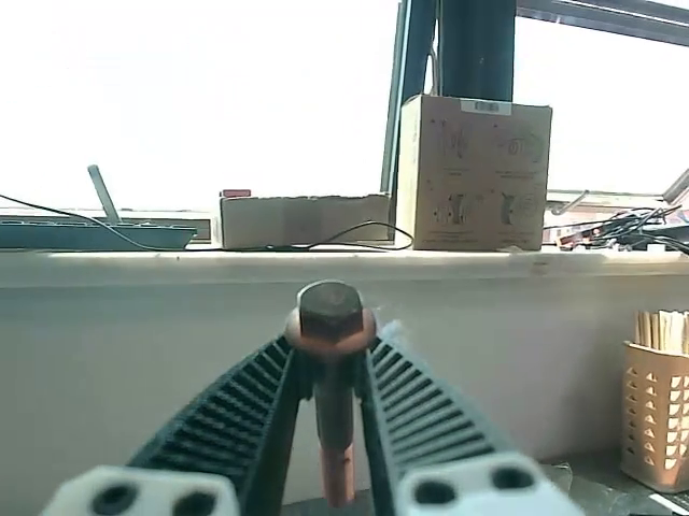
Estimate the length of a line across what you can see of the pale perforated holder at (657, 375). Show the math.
Real size: about 15.8 cm
Edge pixels: (655, 349), (655, 489)
Apparent size = 489 - 349 = 140 px
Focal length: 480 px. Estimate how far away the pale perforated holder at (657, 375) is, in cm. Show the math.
Depth = focal length * real size / apparent size = 480 * 15.8 / 140 = 54.2 cm
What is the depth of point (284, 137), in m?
0.855
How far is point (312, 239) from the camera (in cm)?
51.2
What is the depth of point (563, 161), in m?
1.277
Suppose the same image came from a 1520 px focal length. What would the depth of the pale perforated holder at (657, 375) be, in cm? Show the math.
Depth = focal length * real size / apparent size = 1520 * 15.8 / 140 = 171.5 cm
